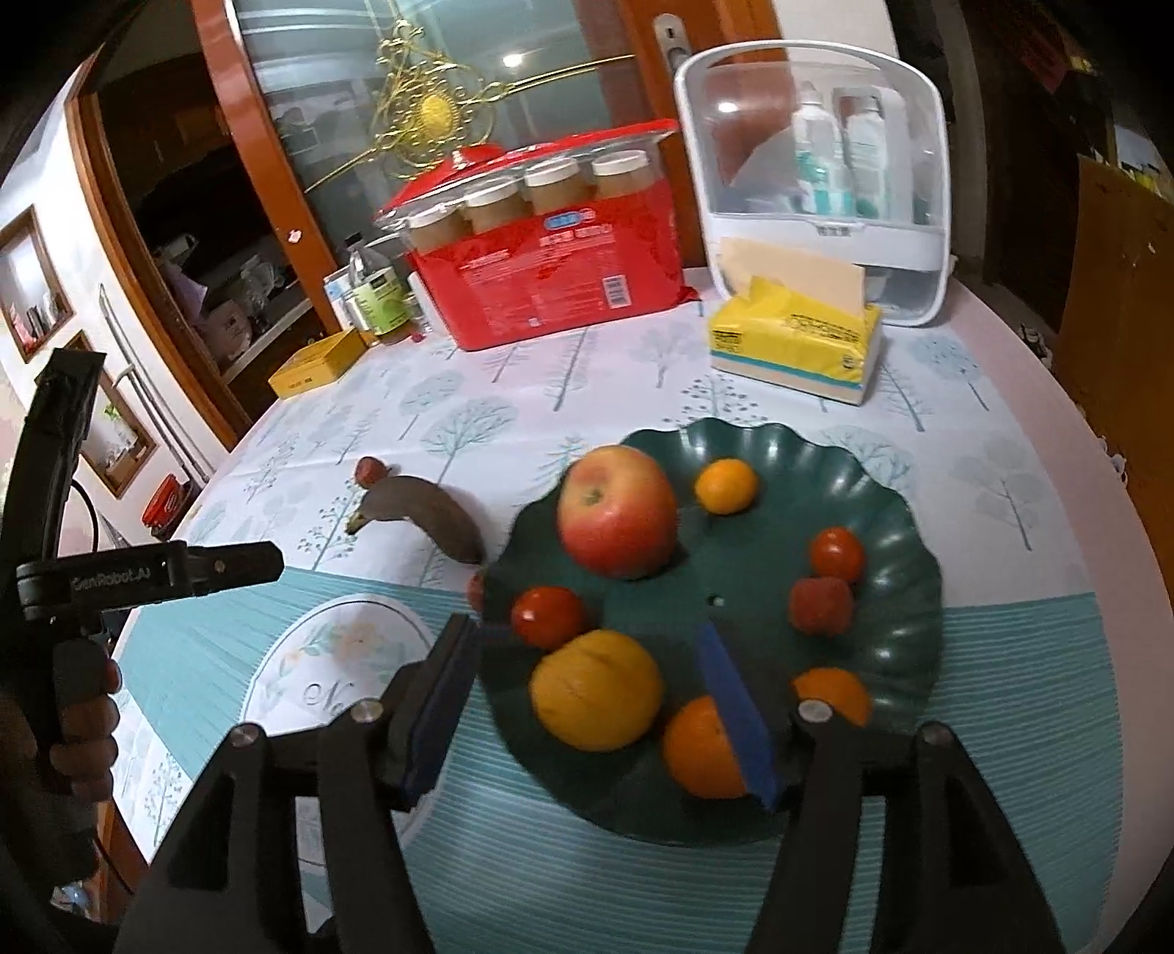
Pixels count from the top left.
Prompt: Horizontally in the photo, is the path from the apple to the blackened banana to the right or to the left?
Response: Left

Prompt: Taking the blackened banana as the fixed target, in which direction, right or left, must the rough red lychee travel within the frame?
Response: Left

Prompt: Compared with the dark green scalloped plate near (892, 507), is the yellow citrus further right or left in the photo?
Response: Left

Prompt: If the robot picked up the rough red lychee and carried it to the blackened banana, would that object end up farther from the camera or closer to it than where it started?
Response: Farther

